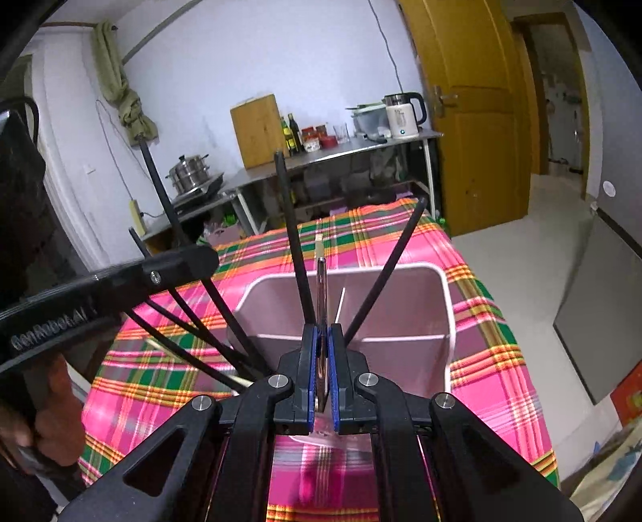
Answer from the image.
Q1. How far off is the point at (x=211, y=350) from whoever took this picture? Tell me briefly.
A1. About 341 mm.

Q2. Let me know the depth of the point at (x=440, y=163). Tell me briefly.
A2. Estimated at 1219 mm.

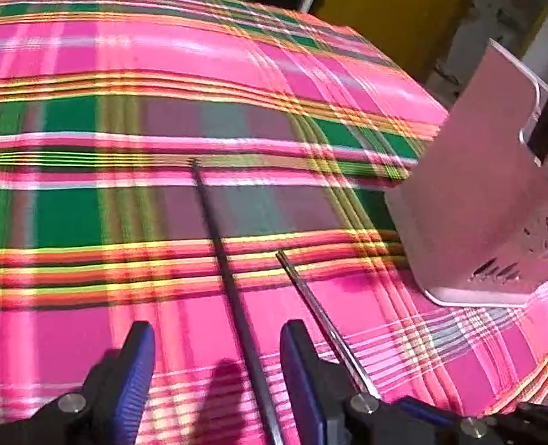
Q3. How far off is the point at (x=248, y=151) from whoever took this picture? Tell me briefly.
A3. About 239 mm.

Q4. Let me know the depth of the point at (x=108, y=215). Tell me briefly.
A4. Estimated at 169 mm.

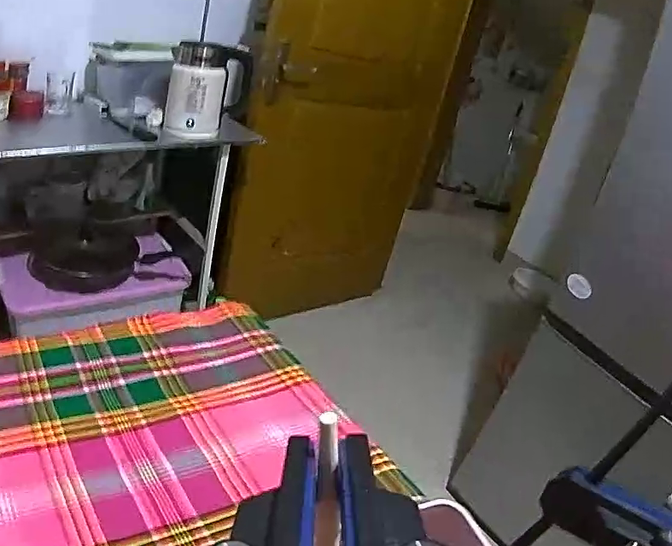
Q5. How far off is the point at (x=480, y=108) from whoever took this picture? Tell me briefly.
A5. About 3591 mm.

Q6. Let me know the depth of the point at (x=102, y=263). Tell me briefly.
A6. Estimated at 1277 mm.

